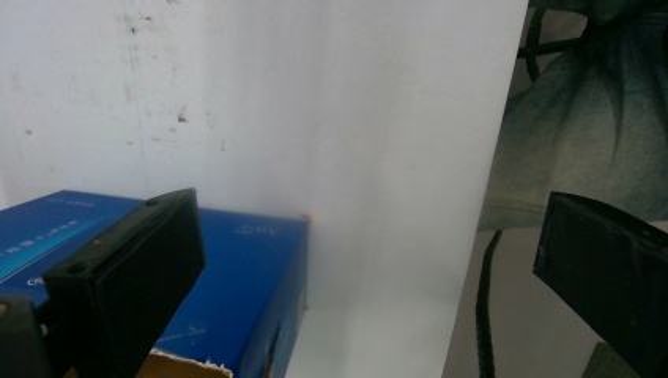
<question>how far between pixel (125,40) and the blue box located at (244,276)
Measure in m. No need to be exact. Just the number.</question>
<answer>0.21</answer>
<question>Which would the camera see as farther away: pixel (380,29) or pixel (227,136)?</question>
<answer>pixel (227,136)</answer>
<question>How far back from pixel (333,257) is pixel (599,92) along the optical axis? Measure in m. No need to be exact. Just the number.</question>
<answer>0.06</answer>
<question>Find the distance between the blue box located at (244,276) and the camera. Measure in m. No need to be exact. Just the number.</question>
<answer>0.22</answer>
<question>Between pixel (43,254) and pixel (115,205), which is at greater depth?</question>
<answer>pixel (115,205)</answer>
